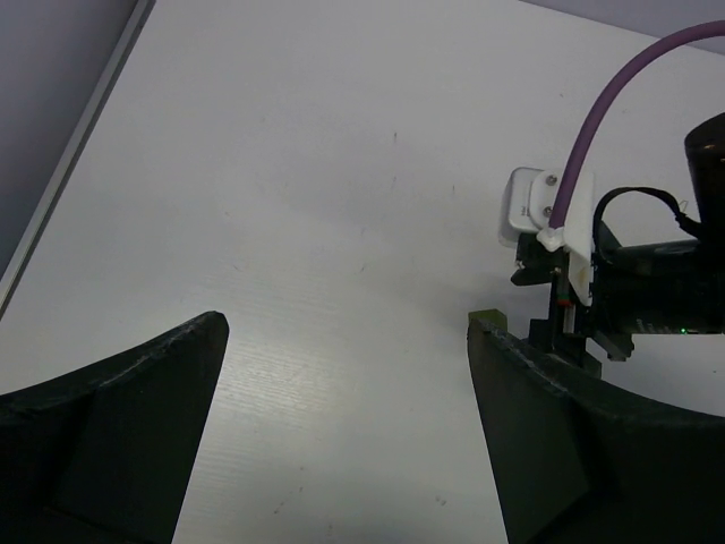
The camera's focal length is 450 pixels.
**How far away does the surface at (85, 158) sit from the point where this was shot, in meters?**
The surface at (85, 158) has a depth from the camera of 0.419 meters.

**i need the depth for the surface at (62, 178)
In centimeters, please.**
From the viewpoint of this photo, the surface at (62, 178) is 41.4 centimeters away.

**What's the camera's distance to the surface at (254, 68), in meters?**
From the viewpoint of this photo, the surface at (254, 68) is 0.480 meters away.

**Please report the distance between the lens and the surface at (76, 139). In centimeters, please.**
The depth of the surface at (76, 139) is 43.0 centimeters.

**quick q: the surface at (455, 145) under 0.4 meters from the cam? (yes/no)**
no

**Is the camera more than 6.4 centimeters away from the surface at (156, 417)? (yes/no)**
yes

